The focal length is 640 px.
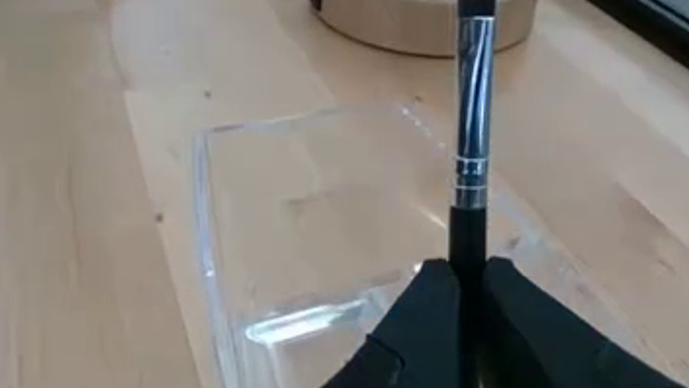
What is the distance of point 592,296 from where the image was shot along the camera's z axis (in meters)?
0.223

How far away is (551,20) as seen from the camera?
38.9cm

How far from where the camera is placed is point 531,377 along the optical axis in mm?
71

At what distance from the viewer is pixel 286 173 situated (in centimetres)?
26.7

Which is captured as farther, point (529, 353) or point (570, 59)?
point (570, 59)

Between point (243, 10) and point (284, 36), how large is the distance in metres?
0.038

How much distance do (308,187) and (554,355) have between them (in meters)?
0.197

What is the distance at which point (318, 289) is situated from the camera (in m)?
0.223

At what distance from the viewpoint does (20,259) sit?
22.7 centimetres

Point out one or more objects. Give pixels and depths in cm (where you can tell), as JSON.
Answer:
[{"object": "brush", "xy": [470, 116], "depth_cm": 9.9}, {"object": "clear tray", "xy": [302, 245]}]

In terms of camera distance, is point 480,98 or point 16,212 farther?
point 16,212

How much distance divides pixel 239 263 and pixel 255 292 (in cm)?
1.5

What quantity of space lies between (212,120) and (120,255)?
8.5 centimetres

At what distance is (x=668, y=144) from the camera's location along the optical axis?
295 millimetres

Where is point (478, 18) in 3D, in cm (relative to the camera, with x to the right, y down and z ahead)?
(2.1, -2.8, 9.9)

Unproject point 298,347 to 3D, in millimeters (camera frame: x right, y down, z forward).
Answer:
(-14, 48, 205)

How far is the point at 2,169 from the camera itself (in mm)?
262

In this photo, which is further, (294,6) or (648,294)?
(294,6)
